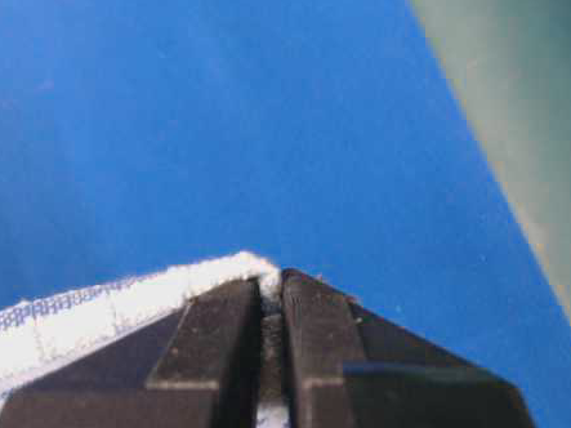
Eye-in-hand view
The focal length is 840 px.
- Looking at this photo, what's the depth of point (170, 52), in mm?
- ~354mm
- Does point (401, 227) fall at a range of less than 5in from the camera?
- no
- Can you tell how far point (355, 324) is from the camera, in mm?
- ~113mm
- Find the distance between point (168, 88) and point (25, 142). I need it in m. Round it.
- ~0.06m
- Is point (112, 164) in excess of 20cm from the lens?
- yes
